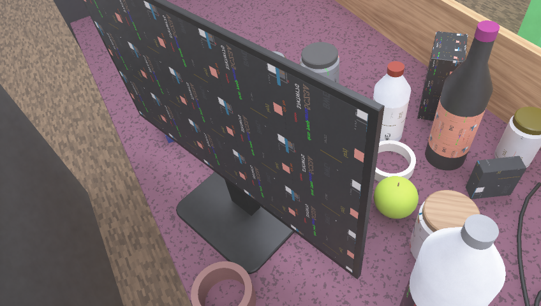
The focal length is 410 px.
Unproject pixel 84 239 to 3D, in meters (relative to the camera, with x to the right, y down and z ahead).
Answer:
(-0.649, 0.301, 1.433)

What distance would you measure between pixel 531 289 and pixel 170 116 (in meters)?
0.649

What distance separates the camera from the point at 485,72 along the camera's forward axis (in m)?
0.645

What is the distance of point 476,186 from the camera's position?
0.732m

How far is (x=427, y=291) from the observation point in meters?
0.458

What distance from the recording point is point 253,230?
760mm

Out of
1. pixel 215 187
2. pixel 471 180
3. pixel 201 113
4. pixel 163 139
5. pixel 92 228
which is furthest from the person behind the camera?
pixel 92 228

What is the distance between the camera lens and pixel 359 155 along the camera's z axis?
1.252 ft

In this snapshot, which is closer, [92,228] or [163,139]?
[163,139]

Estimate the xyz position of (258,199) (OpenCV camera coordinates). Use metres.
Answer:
(-0.020, 0.076, 0.662)

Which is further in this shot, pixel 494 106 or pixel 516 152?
pixel 494 106

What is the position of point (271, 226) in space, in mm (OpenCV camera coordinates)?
(2, 136, 761)

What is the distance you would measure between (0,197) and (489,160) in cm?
102.0

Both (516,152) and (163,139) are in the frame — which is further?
(163,139)

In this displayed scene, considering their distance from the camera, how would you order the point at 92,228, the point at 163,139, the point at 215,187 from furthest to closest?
1. the point at 92,228
2. the point at 163,139
3. the point at 215,187

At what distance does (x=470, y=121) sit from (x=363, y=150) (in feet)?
1.381

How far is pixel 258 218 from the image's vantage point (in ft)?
2.541

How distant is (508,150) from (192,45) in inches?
24.25

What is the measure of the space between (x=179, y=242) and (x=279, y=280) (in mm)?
205

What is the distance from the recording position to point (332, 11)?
3.957 feet

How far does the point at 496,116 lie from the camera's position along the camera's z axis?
0.882 metres

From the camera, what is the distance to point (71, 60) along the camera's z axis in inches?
100.03

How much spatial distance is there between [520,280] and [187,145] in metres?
0.597
